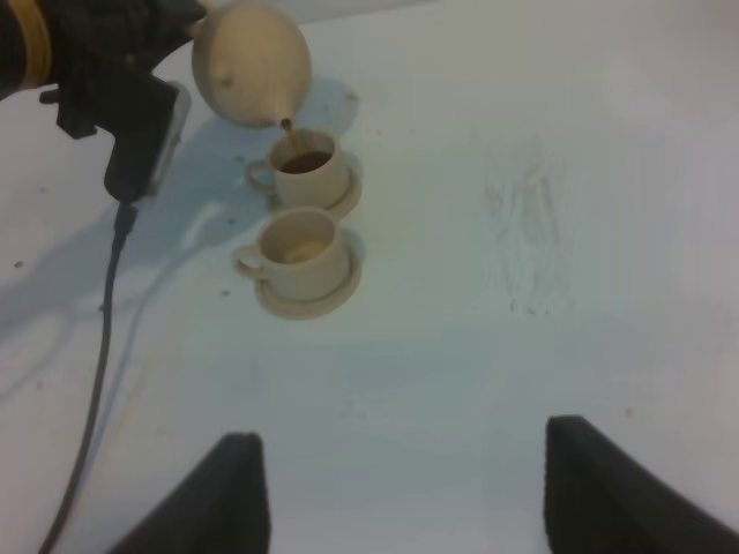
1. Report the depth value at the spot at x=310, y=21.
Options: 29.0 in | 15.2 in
29.0 in
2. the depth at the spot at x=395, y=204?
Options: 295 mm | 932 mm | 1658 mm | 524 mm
524 mm
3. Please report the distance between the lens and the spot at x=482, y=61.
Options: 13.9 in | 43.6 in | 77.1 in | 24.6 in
24.6 in
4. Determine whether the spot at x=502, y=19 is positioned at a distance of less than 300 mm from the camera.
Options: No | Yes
No
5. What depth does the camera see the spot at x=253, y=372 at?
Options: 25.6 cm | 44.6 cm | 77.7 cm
44.6 cm
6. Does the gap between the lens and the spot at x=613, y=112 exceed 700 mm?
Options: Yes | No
No
